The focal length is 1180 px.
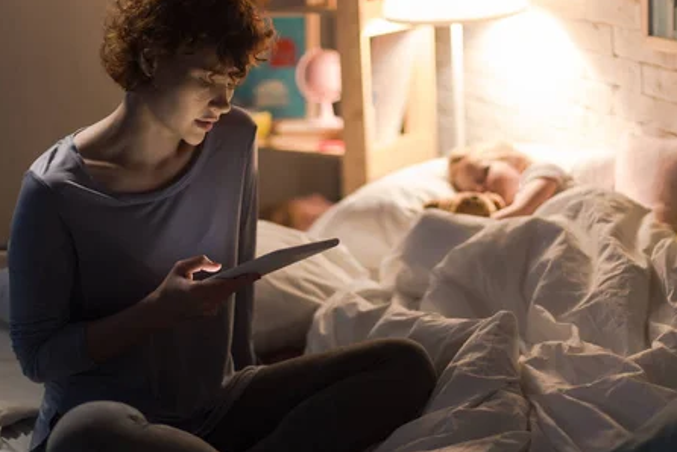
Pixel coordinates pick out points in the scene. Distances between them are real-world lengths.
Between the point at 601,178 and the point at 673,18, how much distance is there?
1.28 feet

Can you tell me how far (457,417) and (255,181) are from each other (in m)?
0.49

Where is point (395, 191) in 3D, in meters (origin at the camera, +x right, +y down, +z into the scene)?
(0.14, -0.08, 2.90)

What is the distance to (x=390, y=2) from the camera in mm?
2985

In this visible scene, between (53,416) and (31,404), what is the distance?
0.34 meters

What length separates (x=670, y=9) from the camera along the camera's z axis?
8.69 ft

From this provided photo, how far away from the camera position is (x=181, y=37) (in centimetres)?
164

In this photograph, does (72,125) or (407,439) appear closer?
(407,439)

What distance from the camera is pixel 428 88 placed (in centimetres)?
346

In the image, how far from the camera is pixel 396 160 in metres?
3.35

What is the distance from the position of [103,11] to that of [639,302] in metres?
2.51

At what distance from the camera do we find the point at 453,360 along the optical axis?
73.4 inches

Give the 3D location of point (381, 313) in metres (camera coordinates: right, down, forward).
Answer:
(0.08, 0.16, 2.16)

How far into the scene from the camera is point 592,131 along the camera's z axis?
304 centimetres

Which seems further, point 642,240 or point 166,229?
point 642,240

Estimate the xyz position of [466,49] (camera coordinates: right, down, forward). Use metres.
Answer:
(0.37, -0.52, 3.47)

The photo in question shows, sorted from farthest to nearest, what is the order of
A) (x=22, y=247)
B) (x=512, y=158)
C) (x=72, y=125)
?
(x=72, y=125) > (x=512, y=158) > (x=22, y=247)

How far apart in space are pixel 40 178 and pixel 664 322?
109 centimetres

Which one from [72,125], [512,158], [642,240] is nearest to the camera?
[642,240]

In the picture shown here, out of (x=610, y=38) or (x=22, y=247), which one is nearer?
(x=22, y=247)

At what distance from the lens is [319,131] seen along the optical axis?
11.3ft

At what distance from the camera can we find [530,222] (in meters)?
2.27

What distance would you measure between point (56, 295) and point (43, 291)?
0.02m
